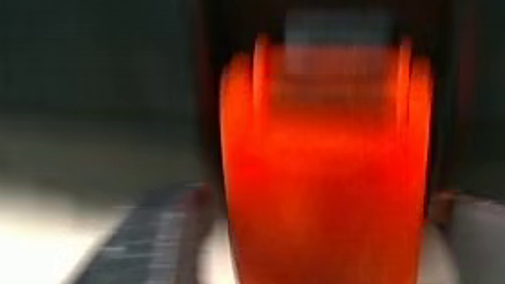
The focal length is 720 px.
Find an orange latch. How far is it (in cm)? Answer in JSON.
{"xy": [324, 122], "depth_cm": 9.3}
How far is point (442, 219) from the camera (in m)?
0.107
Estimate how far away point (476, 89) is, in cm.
9.7
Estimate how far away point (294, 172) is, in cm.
9.4
